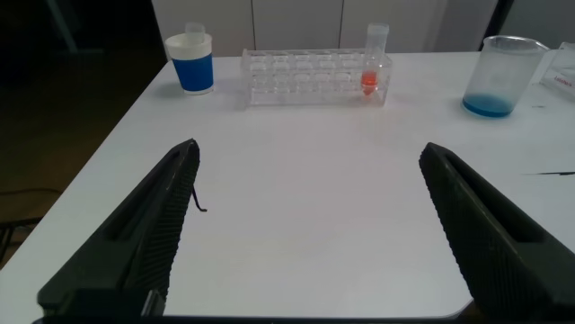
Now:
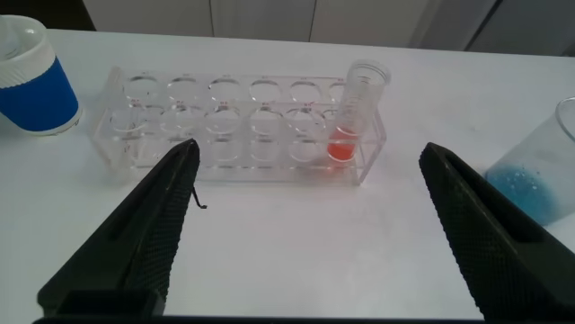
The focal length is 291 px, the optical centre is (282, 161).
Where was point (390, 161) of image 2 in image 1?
[402, 97]
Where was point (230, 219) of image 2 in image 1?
[309, 119]
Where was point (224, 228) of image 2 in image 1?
[307, 122]
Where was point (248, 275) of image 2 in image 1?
[324, 137]
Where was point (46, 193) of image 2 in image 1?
[207, 112]
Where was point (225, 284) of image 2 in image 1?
[312, 140]
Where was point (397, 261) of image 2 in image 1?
[410, 132]
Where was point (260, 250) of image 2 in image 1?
[329, 129]
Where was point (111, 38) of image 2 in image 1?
[222, 58]
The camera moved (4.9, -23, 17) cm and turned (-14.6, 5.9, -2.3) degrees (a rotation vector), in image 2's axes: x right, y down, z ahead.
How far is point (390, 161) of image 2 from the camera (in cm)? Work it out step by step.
Same point in image 1: (402, 97)
Lens distortion: small
Corrected for the turn = (402, 97) rotated by (14.6, -5.9, 2.3) degrees = (381, 22)
Parallax in y = 22 − 161 = -139 px
Pixels from centre = 22 − 161 = -139 px
Depth = (focal length × move down − pixels from centre × move ahead) ÷ parallax = (291 × (-23) − (-139) × 17) ÷ (-139) = (-6693 − (-2363)) ÷ (-139) = -4330 ÷ (-139) = 31.2 cm
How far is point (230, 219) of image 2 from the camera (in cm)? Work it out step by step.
Same point in image 1: (309, 119)
Lens distortion: small
Corrected for the turn = (309, 119) rotated by (14.6, -5.9, 2.3) degrees = (283, 40)
Parallax in y = 40 − 219 = -179 px
Pixels from centre = 40 − 161 = -121 px
Depth = (focal length × move down − pixels from centre × move ahead) ÷ parallax = (291 × (-23) − (-121) × 17) ÷ (-179) = (-6693 − (-2057)) ÷ (-179) = -4636 ÷ (-179) = 25.9 cm
